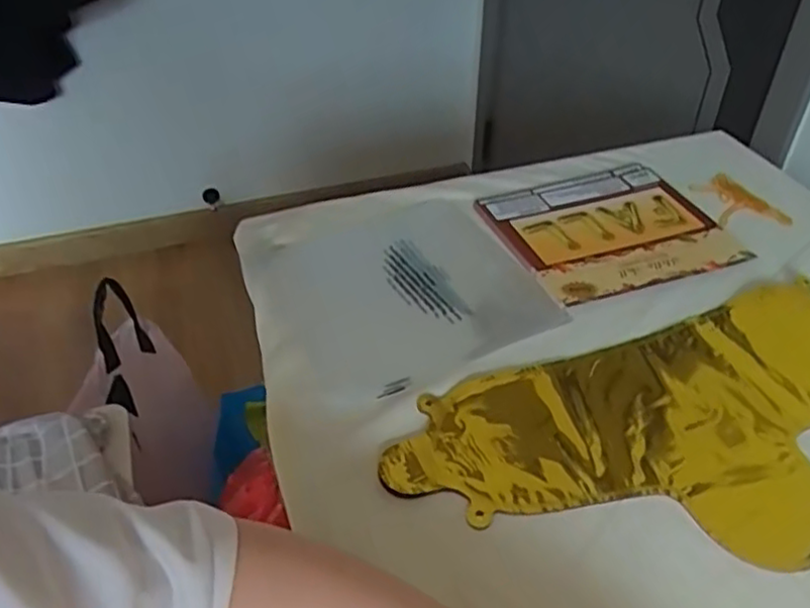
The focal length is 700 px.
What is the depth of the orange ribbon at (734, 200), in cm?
70.2
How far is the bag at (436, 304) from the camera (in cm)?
58.7
